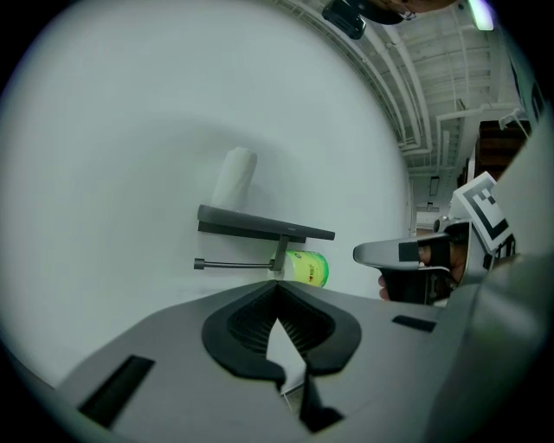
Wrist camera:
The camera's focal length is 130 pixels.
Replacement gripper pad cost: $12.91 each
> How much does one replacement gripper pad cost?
One replacement gripper pad costs $12.91.
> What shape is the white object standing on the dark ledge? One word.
Cylinder
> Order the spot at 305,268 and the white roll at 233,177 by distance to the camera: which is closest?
the white roll
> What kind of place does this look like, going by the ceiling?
It looks like an industrial-style indoor space with exposed pipes and beams overhead.
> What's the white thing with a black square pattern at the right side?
A fiducial marker tag
